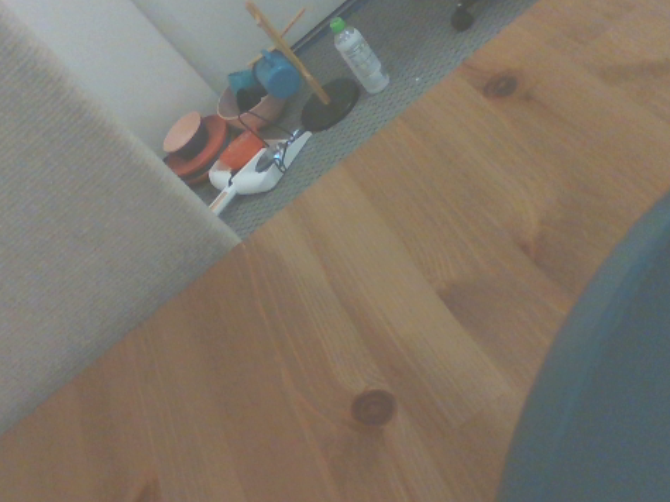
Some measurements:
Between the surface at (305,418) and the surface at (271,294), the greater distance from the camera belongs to the surface at (271,294).
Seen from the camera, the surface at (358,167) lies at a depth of 559mm.
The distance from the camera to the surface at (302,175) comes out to 2206mm.
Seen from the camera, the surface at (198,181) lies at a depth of 2523mm.
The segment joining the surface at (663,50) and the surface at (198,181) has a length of 2135mm.
